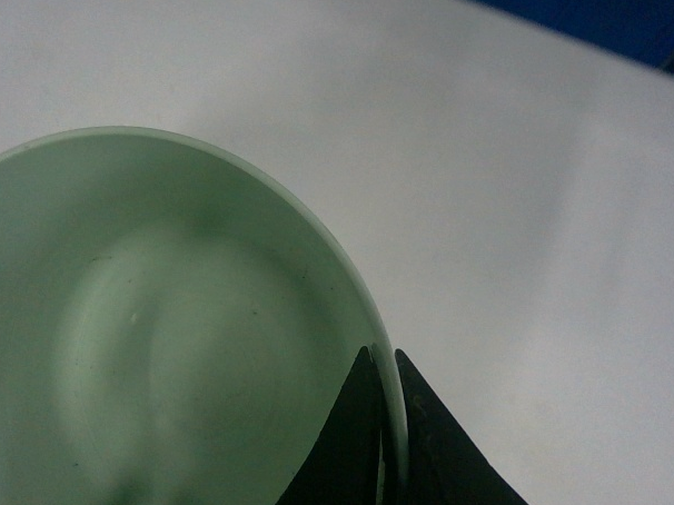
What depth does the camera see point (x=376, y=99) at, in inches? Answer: 8.2
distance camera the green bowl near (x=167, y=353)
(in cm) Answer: 13.2
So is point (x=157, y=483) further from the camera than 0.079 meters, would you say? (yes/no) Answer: yes
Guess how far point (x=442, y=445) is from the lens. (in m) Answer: 0.070
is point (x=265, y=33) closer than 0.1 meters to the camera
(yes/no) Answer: no
